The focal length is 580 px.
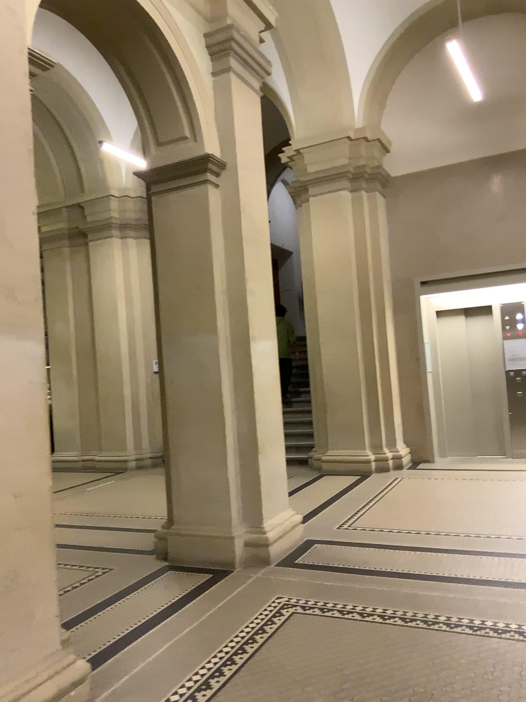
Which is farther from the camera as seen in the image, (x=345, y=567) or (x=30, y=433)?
(x=345, y=567)

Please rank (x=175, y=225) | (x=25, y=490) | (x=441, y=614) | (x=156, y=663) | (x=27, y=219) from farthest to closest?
(x=175, y=225) → (x=441, y=614) → (x=156, y=663) → (x=27, y=219) → (x=25, y=490)

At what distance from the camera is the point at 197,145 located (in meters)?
4.63

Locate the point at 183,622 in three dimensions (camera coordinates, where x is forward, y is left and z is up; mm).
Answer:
(3492, 470, -1675)

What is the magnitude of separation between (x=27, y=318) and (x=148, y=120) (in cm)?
270

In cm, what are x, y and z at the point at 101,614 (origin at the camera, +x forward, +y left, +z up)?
(366, 101, -171)

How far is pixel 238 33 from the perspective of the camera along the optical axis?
4.80 meters

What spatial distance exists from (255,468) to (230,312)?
1.29m

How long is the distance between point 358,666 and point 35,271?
96.5 inches

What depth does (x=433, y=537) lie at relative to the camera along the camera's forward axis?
182 inches

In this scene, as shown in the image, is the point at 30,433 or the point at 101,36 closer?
the point at 30,433

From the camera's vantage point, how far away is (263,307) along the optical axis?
4.98 m

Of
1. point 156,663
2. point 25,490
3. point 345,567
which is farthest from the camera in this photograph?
point 345,567

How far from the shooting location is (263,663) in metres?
2.94

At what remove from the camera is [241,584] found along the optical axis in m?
4.03

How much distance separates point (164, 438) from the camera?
468 centimetres

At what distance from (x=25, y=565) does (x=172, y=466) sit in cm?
219

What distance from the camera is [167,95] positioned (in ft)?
14.9

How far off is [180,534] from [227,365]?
55.3 inches

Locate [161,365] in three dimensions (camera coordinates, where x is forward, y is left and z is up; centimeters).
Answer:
(463, 80, -17)

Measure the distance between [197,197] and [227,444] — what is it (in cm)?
199

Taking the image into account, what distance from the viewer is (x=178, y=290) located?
466cm

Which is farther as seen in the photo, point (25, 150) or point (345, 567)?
point (345, 567)
